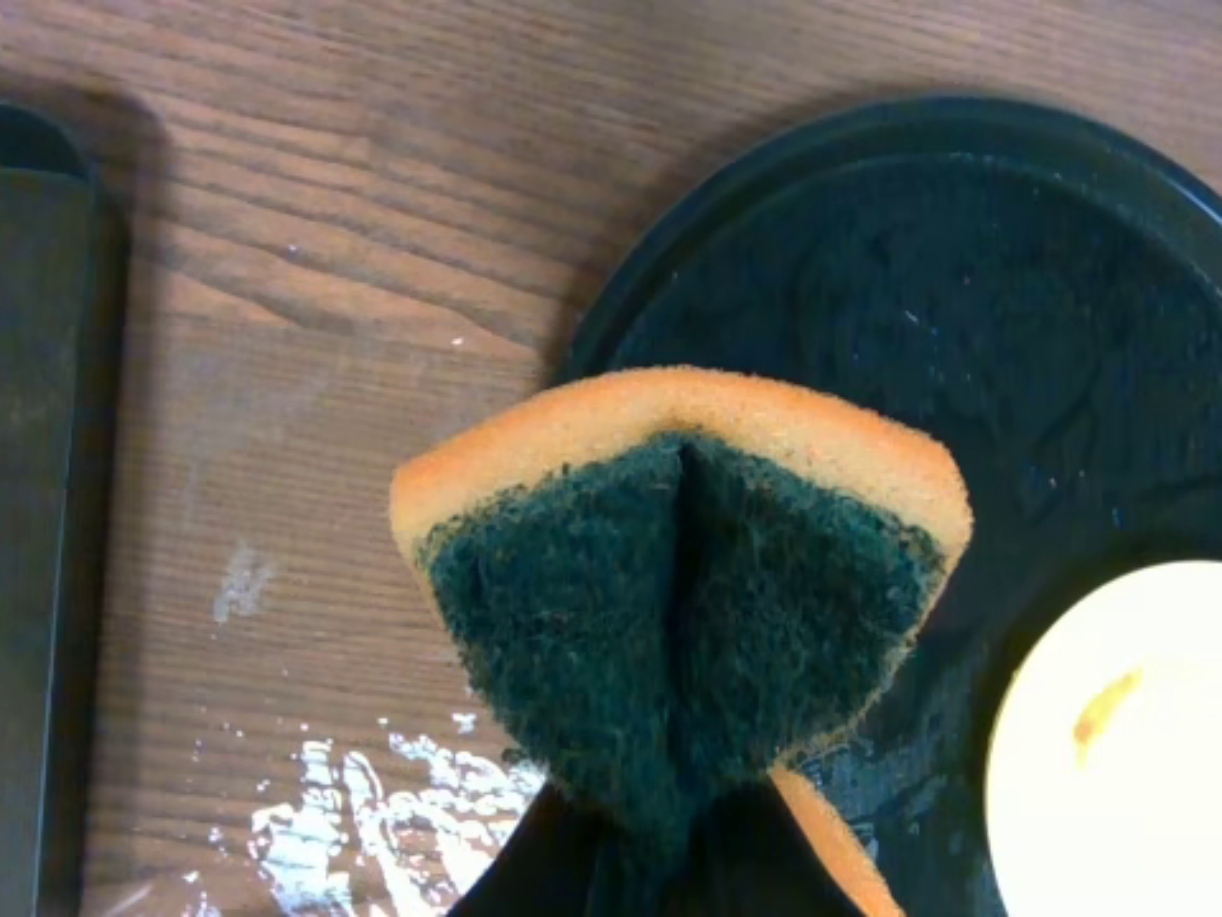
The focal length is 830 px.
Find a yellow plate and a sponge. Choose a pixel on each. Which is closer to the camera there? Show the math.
Yellow plate: at (1218, 775), depth ≈ 33.2 cm
Sponge: at (686, 533), depth ≈ 6.9 cm
Comparison: 6.9 < 33.2
Closer to the camera: sponge
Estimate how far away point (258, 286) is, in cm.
27.8
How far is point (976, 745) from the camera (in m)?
0.321
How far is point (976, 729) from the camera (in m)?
0.321
